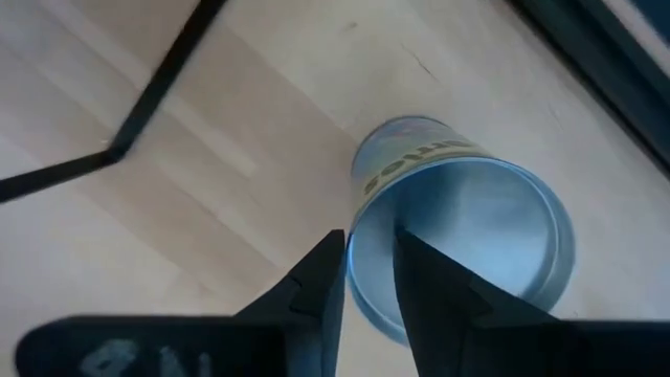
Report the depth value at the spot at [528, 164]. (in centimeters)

18.5 cm

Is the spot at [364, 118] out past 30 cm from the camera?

No

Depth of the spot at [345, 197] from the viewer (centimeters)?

19.9 cm

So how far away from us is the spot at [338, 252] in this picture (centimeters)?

8.5 cm

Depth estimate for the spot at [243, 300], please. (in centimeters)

22.8 cm

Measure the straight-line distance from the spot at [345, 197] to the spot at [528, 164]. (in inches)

4.1 in

